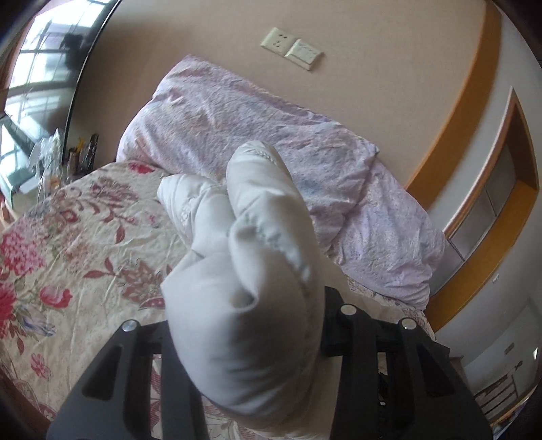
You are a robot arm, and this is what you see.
Please identify which of the point at 319,353 and the point at 259,97 is nearest the camera.
point at 319,353
Who is nearer to the camera, the point at 310,107 or the point at 443,279?
point at 310,107
Please determine how far apart the point at 259,97 and the wall socket plate at 294,49 are. (Unit: m)
0.218
If I'm looking through this camera, how far away is the wall socket plate at 294,49 in m?
0.462
